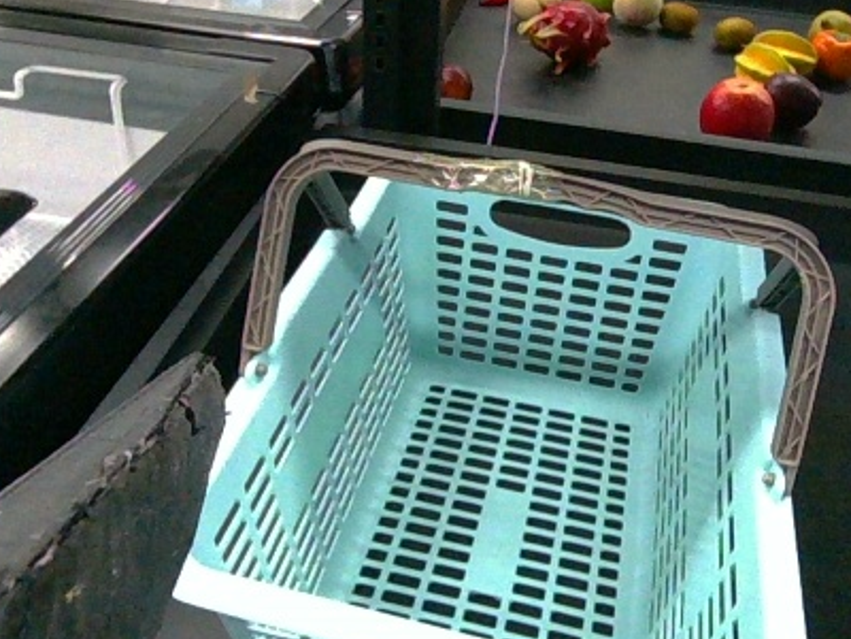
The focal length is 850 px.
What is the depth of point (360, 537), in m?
0.596
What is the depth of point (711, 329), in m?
0.601
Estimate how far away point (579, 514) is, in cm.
62.9
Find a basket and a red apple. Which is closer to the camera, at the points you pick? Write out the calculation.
Basket: at (501, 497), depth ~ 63.6 cm
Red apple: at (737, 107), depth ~ 112.5 cm
Depths: 63.6 < 112.5
Closer to the camera: basket
